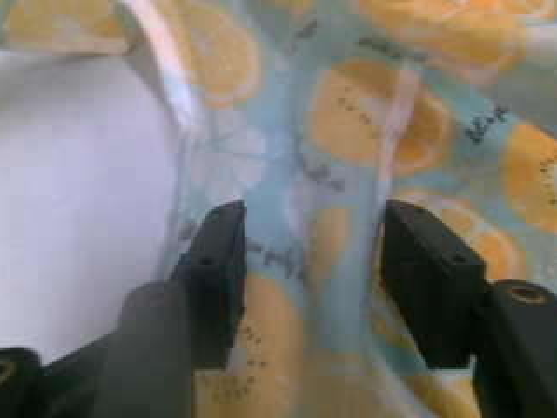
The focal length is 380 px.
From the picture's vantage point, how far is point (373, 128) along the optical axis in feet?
0.356

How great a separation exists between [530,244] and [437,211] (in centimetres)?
2.4

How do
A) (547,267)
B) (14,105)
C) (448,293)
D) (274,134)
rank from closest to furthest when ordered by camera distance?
1. (448,293)
2. (547,267)
3. (274,134)
4. (14,105)

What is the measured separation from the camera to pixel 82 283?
11.2 cm

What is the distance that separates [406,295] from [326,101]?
2.51 inches

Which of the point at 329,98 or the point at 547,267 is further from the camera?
the point at 329,98

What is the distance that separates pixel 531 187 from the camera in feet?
0.337

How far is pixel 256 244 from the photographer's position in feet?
0.314

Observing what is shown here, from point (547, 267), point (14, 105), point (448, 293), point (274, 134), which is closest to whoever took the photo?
point (448, 293)

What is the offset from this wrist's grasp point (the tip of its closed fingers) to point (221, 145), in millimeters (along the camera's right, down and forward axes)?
(-27, -25, 1)

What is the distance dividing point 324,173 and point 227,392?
0.057 metres

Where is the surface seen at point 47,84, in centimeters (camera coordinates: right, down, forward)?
(-9.1, -4.9, 14.9)

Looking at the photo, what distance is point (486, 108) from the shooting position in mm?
116

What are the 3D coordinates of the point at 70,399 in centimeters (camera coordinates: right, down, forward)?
(-3.2, 2.9, 5.8)

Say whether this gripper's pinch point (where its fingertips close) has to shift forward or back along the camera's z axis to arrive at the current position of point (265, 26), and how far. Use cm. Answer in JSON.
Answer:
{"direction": "forward", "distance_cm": 3.7}

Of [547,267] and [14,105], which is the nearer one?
[547,267]

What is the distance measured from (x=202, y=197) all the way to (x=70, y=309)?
51 mm

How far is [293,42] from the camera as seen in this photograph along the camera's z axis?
0.453 ft

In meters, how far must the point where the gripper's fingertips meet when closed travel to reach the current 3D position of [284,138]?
0.029

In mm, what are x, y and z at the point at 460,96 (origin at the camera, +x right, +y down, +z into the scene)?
(58, -36, 119)

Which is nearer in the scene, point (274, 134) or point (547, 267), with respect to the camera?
point (547, 267)

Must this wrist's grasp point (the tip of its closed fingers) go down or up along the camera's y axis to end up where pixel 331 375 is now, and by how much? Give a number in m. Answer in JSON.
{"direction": "down", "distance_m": 0.028}

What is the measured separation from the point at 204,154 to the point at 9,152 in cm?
7.9

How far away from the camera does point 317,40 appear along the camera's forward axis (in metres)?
0.132

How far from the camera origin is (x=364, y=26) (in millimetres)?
123

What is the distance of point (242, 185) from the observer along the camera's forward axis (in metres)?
0.105
